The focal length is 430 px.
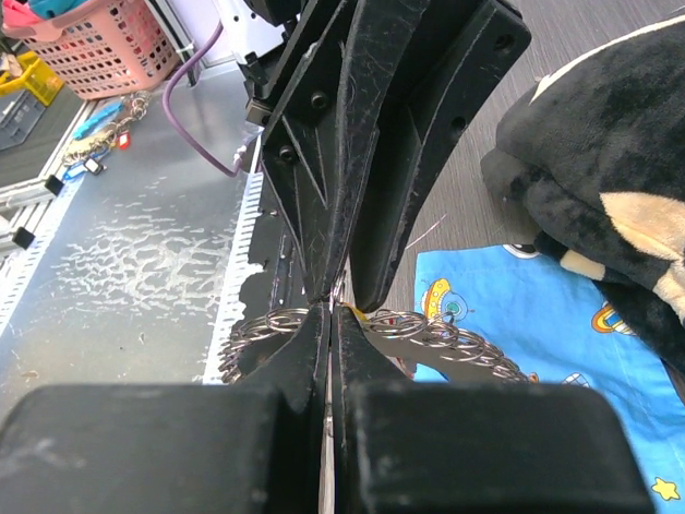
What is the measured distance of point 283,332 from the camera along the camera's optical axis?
0.163 metres

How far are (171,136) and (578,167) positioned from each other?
634 mm

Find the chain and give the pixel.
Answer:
(458, 338)

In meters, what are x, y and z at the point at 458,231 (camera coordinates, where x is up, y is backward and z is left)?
(0.026, -0.448, -0.121)

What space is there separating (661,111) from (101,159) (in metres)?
0.794

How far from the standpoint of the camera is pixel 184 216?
59.0 cm

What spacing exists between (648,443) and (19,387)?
0.626 m

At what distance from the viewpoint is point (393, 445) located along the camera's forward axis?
0.104 feet

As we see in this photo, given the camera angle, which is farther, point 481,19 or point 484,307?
point 484,307

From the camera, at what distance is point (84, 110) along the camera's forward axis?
2.926ft

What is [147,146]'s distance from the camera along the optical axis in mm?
729

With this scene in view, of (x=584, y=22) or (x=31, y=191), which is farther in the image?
(x=31, y=191)

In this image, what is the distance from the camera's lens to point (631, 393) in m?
0.309

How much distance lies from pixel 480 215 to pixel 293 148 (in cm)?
30.9

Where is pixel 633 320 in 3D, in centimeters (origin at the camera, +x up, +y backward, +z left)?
(-4.8, -32.5, -22.2)

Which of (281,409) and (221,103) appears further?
(221,103)

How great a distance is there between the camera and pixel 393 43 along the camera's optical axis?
14.4 centimetres

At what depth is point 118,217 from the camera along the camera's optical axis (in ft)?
2.085
